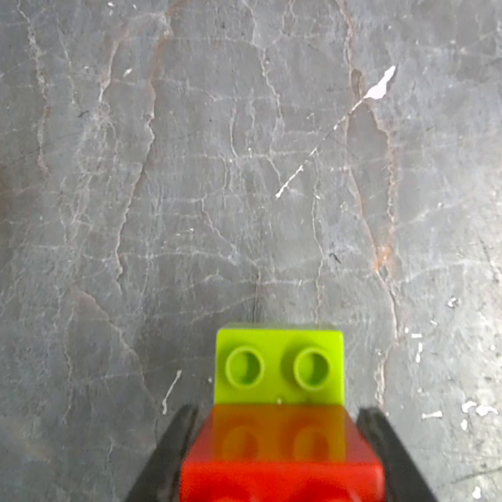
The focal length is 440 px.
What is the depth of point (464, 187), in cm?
17.2
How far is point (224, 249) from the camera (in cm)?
16.9
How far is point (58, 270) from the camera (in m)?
0.17
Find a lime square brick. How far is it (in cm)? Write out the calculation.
Location: (279, 364)
Endpoints: (216, 364), (343, 364)
Span in the image = 343 - 216 = 127 px
True span: about 3.0 cm
Distance = focal length * true span / span in the image = 440 * 3.0 / 127 = 10.4 cm
